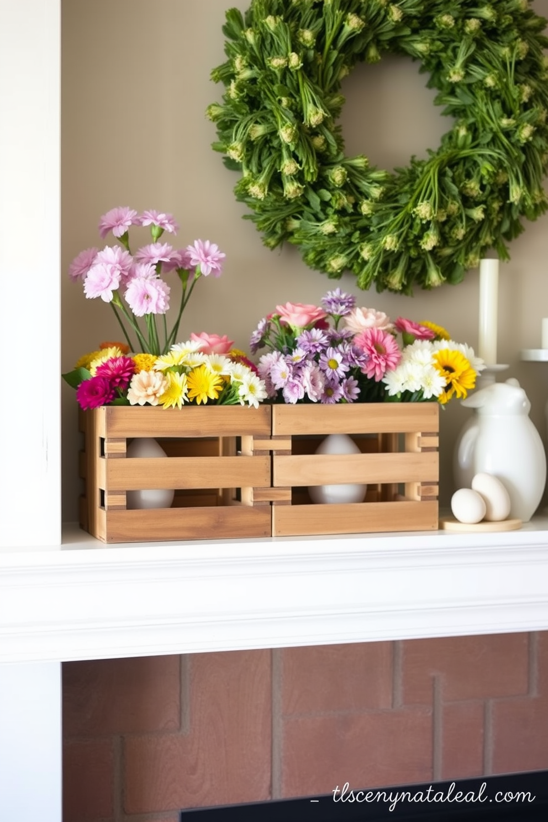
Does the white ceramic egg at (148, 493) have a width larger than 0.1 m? no
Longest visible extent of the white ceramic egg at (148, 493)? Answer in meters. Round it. 0.1 m
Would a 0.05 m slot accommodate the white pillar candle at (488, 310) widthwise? yes
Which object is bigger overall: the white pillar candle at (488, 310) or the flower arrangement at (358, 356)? the flower arrangement
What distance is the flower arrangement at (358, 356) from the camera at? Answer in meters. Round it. 1.7 m
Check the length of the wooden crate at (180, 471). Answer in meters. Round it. 0.2 m
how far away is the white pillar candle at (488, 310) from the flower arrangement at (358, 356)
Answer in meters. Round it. 0.3 m
